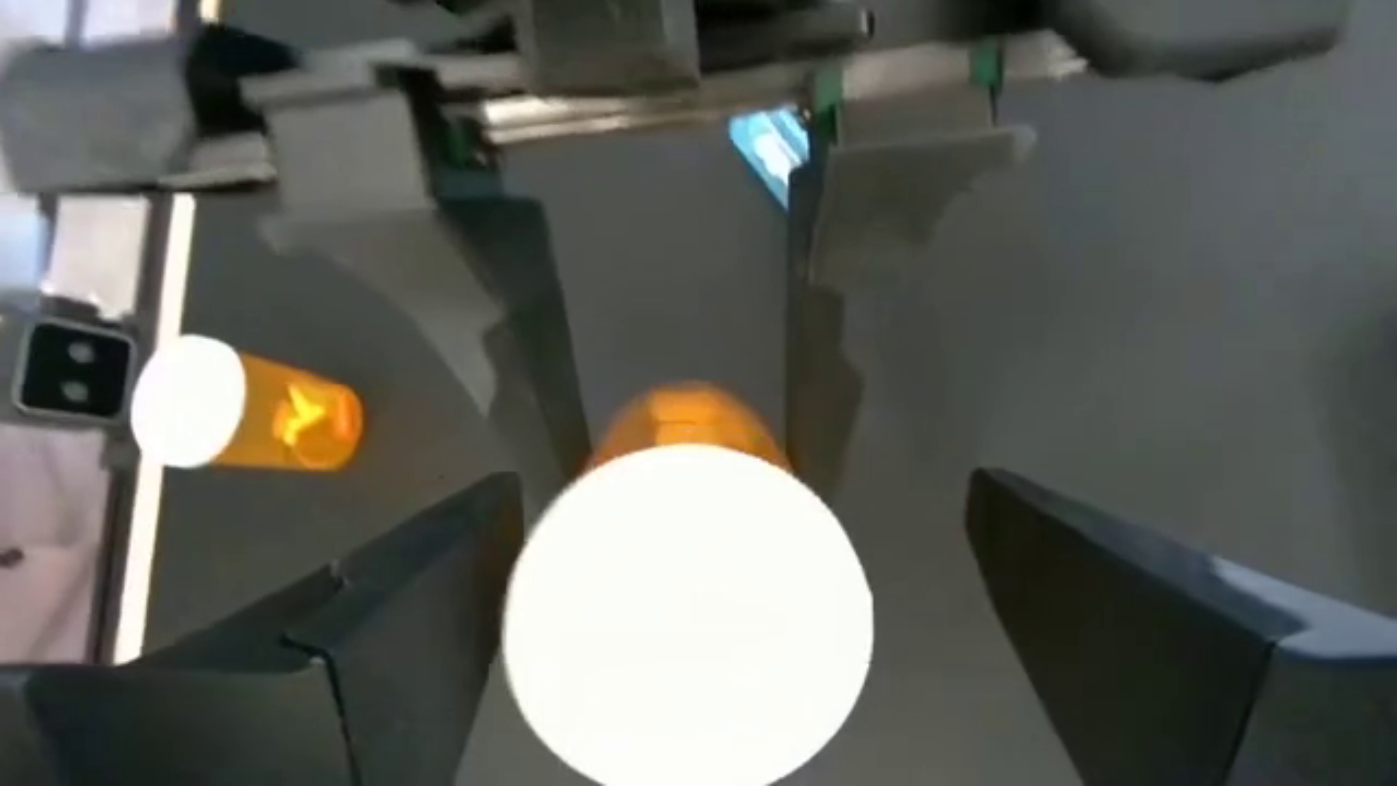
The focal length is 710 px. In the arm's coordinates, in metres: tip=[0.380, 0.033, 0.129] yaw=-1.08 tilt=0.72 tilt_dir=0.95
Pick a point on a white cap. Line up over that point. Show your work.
White cap: pixel (688, 612)
Where the gripper would land: (762, 505)
Offset right in the image ≈ -0.002 m
Offset up in the image ≈ -0.015 m
Image right, in the arm's axes = (cos(yaw), sin(yaw)) = (cos(-1.08), sin(-1.08)) = (0.471, -0.882)
Image up, in the arm's axes = (-sin(yaw), cos(yaw)) = (0.882, 0.471)
Move = offset right * image right + offset up * image up = -0.002 * (0.471, -0.882) + (-0.015) * (0.882, 0.471) = (-0.014, -0.005) m
Target = tip + move = (0.380, 0.033) + (-0.014, -0.005) = (0.366, 0.028) m
Distance to move = sqrt((-0.014)^2 + (-0.005)^2) = 0.015 m
Lined up to begin with (within 0.02 m)? 0.015 < 0.02, so yes
